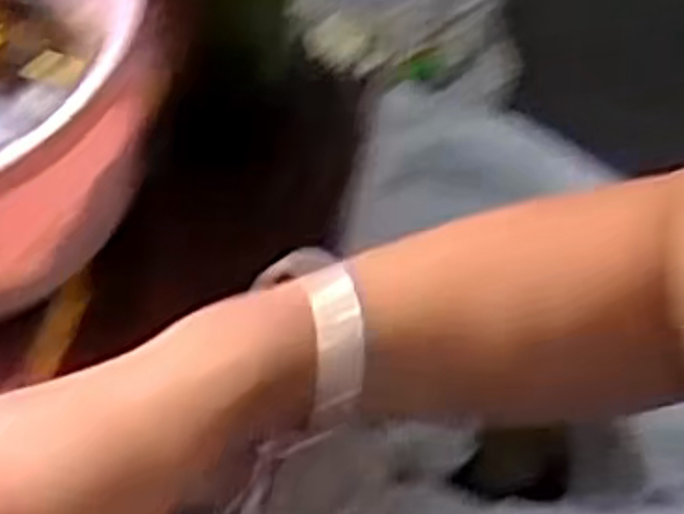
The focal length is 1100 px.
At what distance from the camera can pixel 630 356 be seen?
427 mm

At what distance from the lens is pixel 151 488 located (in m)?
0.343

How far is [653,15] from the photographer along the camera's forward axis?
1743mm

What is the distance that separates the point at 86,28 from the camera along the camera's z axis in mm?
545

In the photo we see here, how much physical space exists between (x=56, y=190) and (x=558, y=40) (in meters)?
1.281

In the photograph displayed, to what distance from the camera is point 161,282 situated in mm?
696

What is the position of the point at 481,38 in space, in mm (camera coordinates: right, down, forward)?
(171, -270, 1368)

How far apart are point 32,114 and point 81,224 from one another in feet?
0.263

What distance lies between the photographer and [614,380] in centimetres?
43.1

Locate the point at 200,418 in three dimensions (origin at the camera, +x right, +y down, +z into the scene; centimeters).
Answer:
(-4.4, 5.0, 34.3)

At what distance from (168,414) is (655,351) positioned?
190 millimetres

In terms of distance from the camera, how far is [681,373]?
0.431 m

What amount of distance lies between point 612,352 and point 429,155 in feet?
1.180

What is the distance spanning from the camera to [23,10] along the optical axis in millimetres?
549

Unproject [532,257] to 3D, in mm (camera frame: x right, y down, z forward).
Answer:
(67, 0, 405)

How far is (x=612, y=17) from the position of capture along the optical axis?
169.3cm
